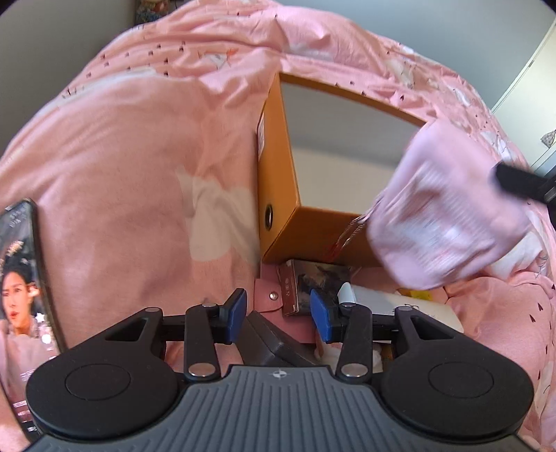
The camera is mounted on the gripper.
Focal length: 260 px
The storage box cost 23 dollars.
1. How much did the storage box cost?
The storage box cost 23 dollars.
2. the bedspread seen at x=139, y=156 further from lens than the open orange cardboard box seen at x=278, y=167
no
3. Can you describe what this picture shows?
A robot gripper is over a bed with an open box, a pile of small items near it, a phone-like object at the left and a blurry pale pink object at the right.
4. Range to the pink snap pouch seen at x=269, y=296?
roughly 26.0 cm
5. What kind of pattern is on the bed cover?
The bed cover has a printed pattern with rows of small dark marks along pale bands.
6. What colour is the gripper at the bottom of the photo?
The gripper is black.
